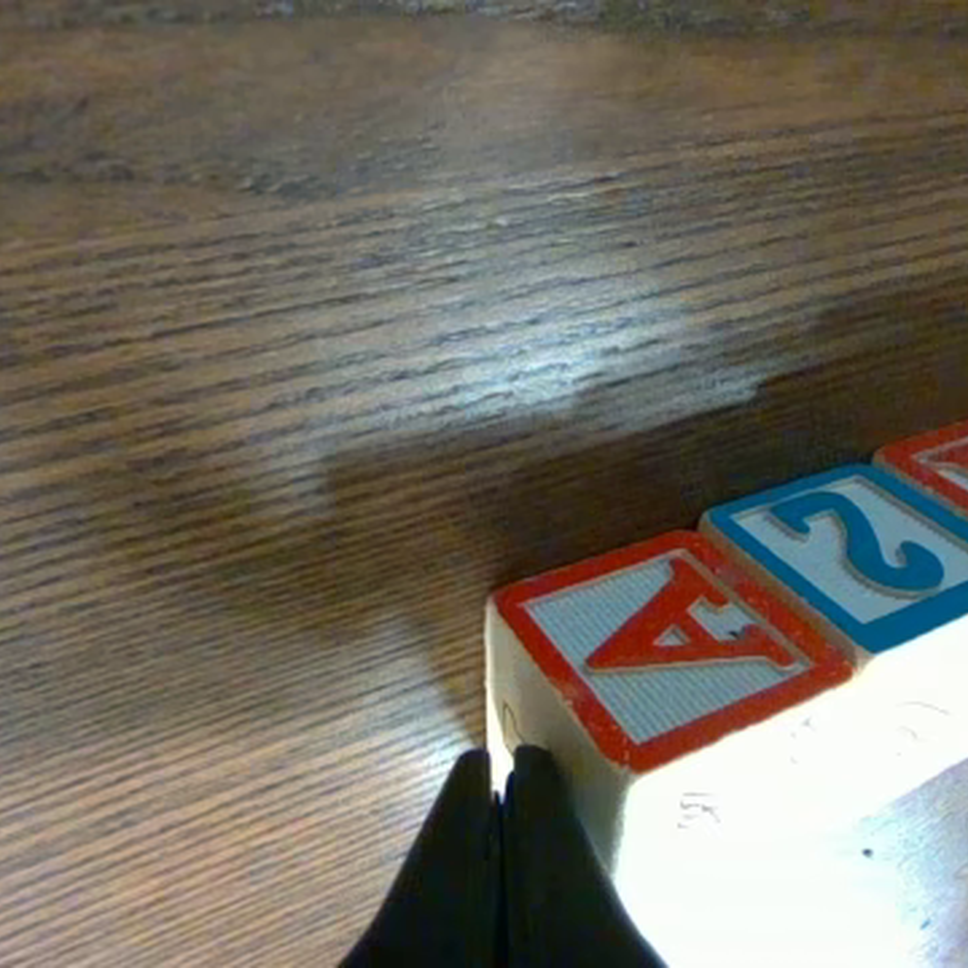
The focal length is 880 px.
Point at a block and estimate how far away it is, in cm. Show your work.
Position in the image: (654, 668)
Edges: (537, 576), (753, 787)
Apparent size = √((753 − 537)² + (787 − 576)²) = 302 px
Real size ≈ 3.2 cm
Distance from the camera = focal length × real size ÷ apparent size = 880 × 3.2 ÷ 302 = 9.3 cm
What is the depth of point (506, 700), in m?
0.10
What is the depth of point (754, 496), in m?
0.11
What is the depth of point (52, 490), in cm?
7.3
